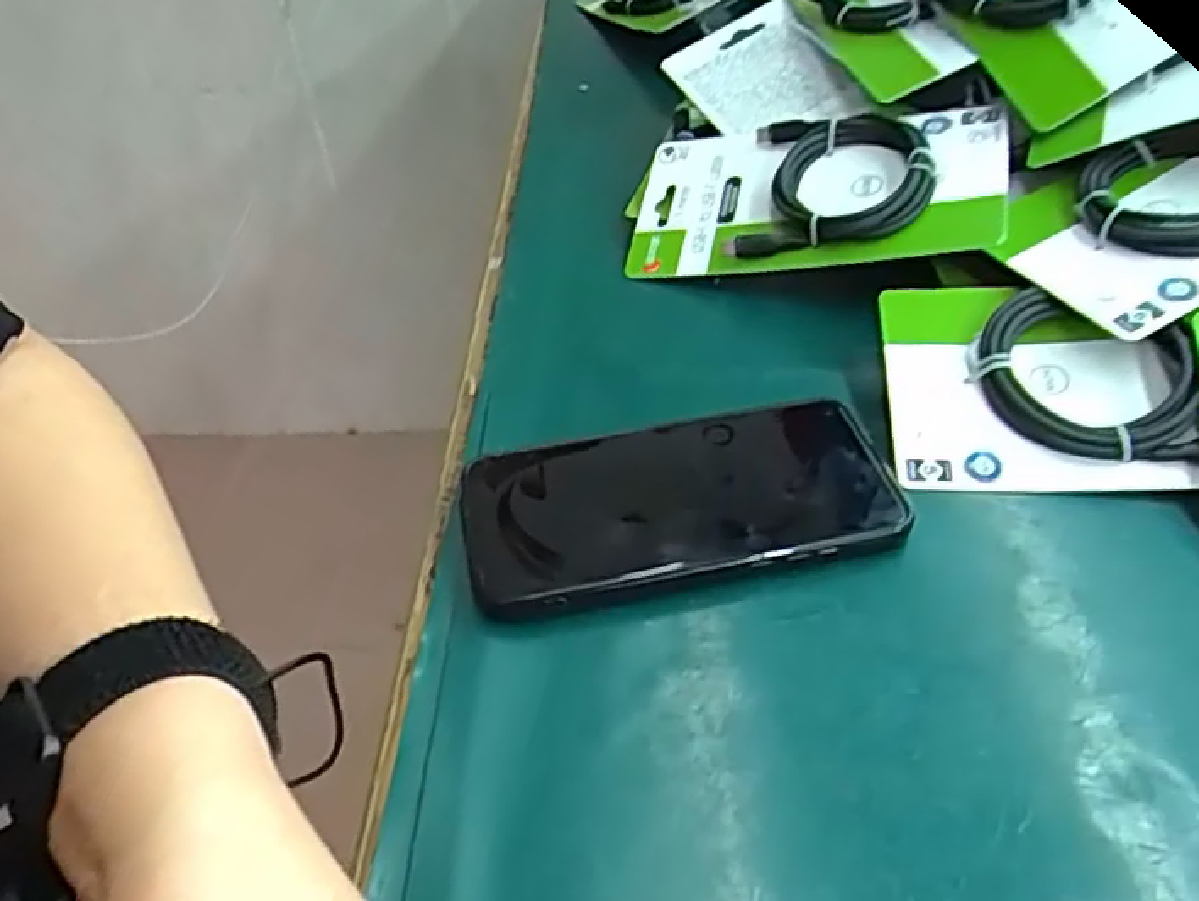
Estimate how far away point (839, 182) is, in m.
0.47
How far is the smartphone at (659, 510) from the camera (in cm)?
35.7
